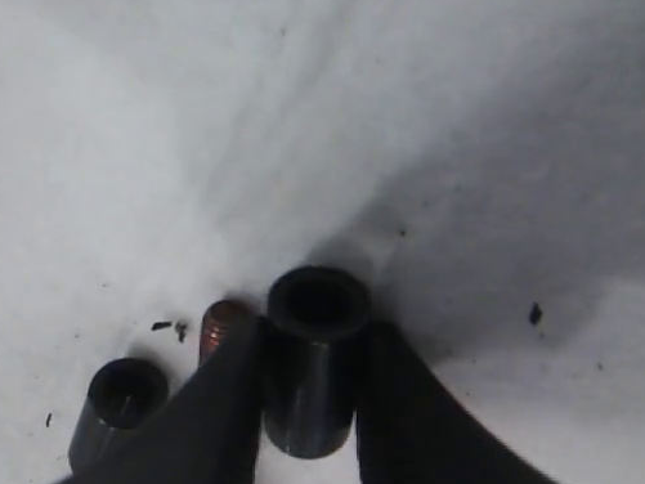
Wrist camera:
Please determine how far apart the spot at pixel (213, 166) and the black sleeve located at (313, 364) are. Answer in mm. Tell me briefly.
Around 38 millimeters.
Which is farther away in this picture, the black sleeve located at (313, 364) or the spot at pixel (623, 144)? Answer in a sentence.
The black sleeve located at (313, 364) is the farther one.
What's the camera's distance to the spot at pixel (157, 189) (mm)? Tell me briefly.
Depth: 116 millimeters.
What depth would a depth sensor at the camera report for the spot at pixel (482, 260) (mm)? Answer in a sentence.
The spot at pixel (482, 260) sits about 101 millimeters away.
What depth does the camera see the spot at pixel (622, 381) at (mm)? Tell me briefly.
105 millimeters or so.
